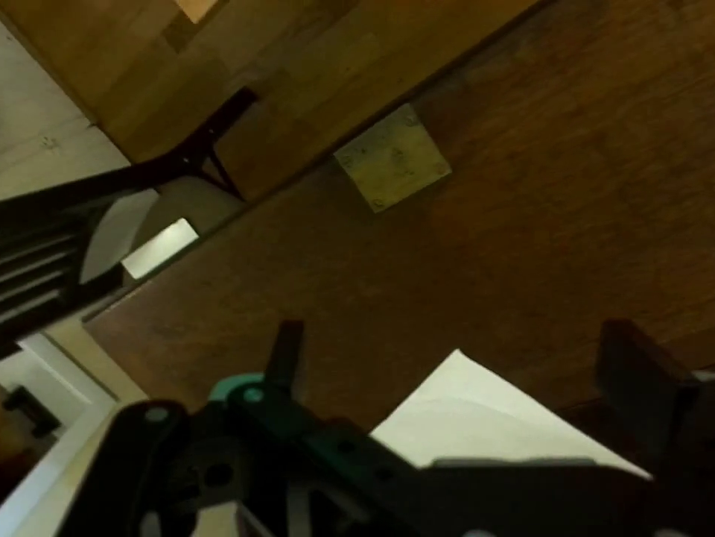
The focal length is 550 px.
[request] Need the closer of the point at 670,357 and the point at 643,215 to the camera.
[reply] The point at 670,357.
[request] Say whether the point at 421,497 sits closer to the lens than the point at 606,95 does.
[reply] Yep.
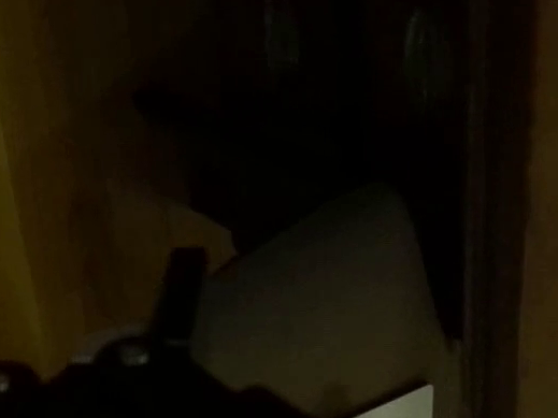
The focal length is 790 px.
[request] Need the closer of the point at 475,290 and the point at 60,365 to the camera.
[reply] The point at 475,290.
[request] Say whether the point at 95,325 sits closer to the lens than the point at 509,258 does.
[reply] Nope.
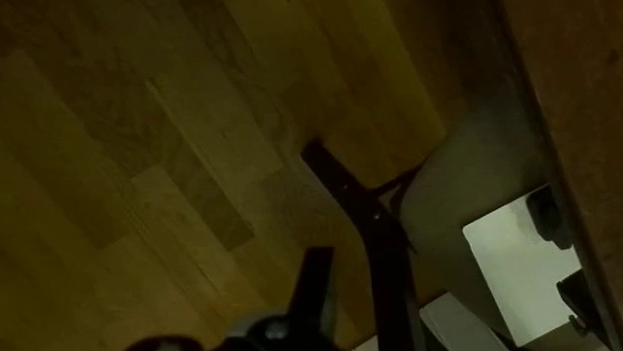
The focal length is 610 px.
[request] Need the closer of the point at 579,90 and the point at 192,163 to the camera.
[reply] The point at 579,90.
